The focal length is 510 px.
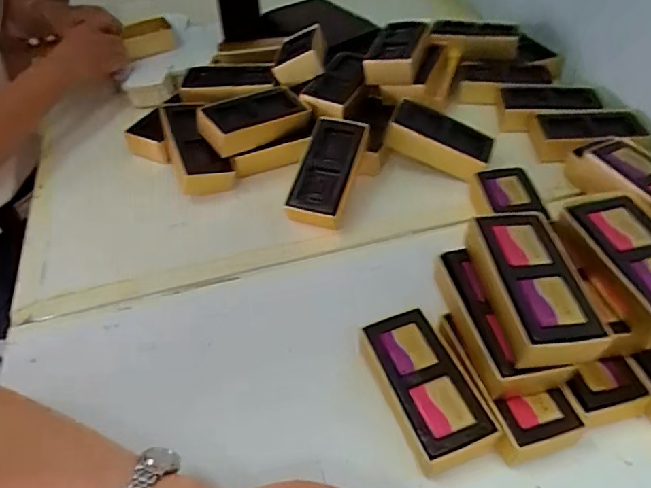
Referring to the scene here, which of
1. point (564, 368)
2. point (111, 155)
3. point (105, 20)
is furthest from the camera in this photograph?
point (105, 20)

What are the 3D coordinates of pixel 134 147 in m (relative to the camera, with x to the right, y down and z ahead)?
(-0.237, -0.119, 0.632)

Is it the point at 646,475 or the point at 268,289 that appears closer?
the point at 646,475

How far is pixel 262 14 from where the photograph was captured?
0.767 meters

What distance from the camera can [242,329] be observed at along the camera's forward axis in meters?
0.453

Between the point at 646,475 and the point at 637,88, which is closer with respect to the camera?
the point at 646,475

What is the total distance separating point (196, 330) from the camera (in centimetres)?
45.2

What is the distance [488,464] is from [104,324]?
339 millimetres

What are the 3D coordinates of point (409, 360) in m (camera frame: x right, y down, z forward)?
(0.062, 0.087, 0.381)

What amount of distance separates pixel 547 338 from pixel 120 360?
0.337 m

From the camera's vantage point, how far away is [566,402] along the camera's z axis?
35.2 cm

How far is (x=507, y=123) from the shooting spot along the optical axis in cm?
63.0

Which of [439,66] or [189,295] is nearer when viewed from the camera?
[189,295]

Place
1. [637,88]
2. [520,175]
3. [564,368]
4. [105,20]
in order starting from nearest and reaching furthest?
[564,368] < [520,175] < [105,20] < [637,88]

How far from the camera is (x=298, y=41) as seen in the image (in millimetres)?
701

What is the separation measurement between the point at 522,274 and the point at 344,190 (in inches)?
8.15

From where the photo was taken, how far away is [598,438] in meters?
0.361

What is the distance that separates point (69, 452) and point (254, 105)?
1.287 ft

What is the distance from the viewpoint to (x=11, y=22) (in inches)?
38.10

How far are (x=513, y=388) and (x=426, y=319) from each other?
0.087 m

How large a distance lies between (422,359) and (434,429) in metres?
0.053

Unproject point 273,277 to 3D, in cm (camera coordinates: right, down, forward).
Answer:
(-5.1, 3.2, 49.3)

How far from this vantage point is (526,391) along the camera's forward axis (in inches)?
13.79
